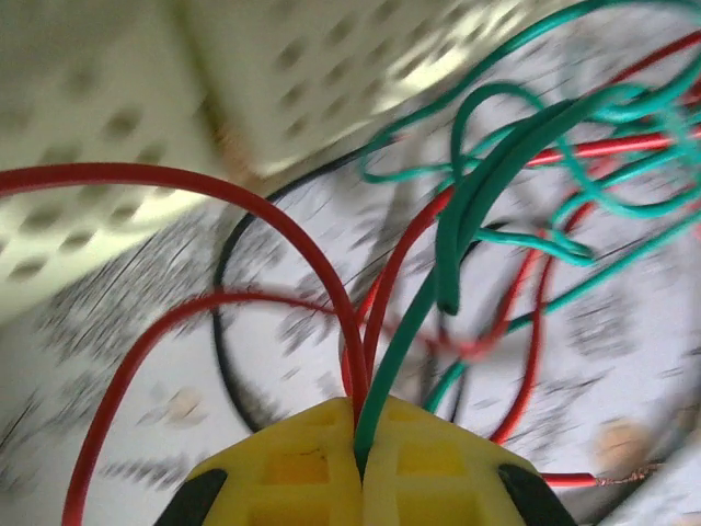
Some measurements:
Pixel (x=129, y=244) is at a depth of 137 millimeters.
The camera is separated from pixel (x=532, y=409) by 134 millimeters.
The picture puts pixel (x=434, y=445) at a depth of 72 millimeters.
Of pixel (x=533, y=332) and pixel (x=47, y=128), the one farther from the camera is pixel (x=533, y=332).
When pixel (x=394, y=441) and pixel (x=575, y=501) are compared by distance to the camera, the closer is pixel (x=394, y=441).
